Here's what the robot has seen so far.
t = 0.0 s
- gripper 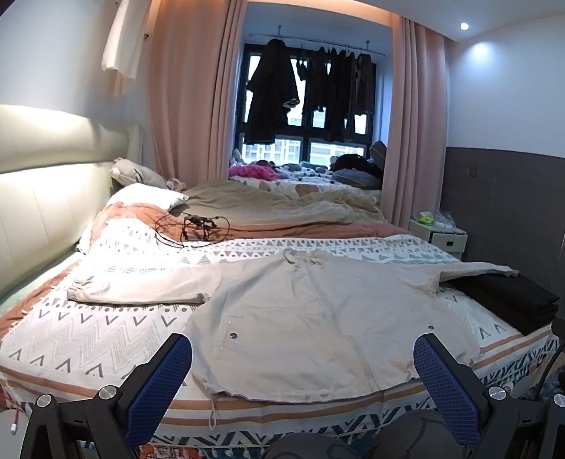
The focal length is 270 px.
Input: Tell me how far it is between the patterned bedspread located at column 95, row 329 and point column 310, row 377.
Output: It's about 49.8 centimeters.
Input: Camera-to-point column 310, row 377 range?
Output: Approximately 40.4 centimeters.
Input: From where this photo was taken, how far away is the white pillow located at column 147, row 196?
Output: It's 127.3 centimeters away.
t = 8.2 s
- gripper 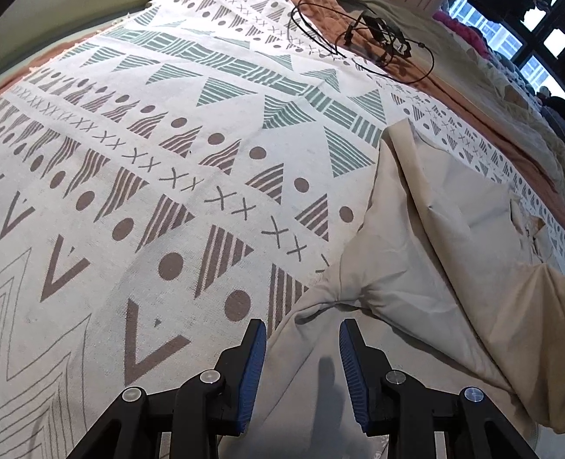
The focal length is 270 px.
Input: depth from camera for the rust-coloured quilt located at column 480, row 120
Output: Close to 55.4 centimeters.
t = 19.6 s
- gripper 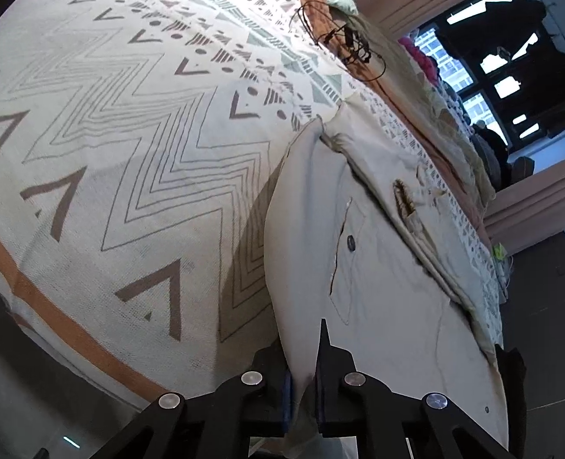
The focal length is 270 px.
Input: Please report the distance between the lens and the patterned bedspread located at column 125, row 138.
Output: I'd estimate 15.6 centimeters.
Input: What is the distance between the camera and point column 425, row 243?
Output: I'd estimate 40.8 centimeters.
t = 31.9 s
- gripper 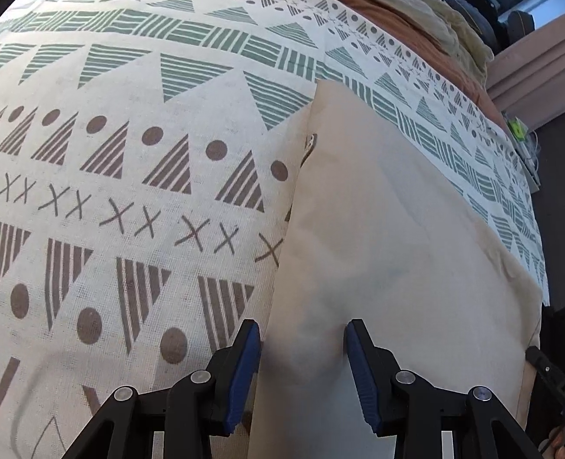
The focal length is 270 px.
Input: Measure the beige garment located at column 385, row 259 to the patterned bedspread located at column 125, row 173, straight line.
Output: I'd say 16.5 centimeters.
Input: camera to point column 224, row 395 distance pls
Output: The depth is 6.8 centimeters.
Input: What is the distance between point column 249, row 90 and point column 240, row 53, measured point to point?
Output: Straight line: 5.9 centimeters.
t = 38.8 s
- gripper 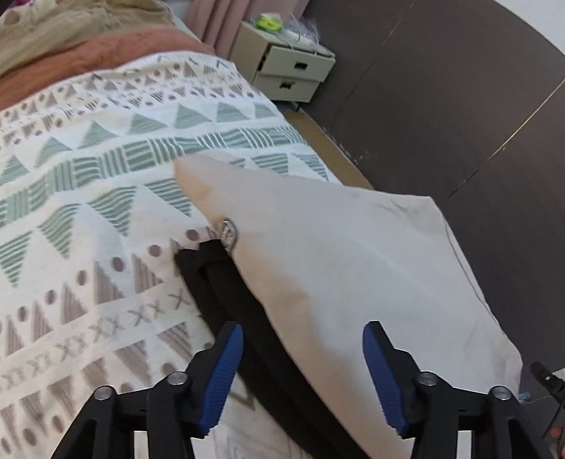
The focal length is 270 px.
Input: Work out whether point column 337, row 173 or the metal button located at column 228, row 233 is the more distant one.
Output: Farther: point column 337, row 173
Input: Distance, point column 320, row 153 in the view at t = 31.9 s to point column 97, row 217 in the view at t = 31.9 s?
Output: ~14.1 centimeters
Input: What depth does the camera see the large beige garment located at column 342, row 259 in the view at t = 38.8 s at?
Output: 18.7 centimeters or so.
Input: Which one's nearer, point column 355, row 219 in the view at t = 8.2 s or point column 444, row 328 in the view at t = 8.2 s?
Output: Point column 444, row 328 in the view at t = 8.2 s, it seems.
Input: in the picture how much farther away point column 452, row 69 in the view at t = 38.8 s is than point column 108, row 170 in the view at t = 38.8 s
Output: About 50.7 centimeters further away.
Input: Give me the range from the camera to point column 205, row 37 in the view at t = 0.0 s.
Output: I'd say 163.0 centimeters.
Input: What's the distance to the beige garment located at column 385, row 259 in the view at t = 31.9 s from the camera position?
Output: That's 16.0 centimeters.
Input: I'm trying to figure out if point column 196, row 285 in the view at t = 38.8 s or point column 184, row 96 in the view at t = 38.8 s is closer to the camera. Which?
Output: Point column 196, row 285 in the view at t = 38.8 s is in front.
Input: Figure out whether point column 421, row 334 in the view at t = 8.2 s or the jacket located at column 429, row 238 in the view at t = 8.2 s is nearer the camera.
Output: The closer one is point column 421, row 334 in the view at t = 8.2 s.
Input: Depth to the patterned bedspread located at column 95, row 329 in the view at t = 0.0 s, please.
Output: That's 48.1 centimeters.
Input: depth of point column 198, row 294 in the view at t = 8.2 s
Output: 14.2 centimeters.
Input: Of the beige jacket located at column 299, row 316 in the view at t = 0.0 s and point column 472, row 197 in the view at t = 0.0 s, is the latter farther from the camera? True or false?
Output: true
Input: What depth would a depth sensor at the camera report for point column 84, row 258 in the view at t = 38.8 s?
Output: That's 22.7 centimeters.
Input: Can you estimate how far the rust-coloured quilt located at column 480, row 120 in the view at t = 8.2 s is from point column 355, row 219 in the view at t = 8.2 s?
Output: It comes to 66.6 centimeters.
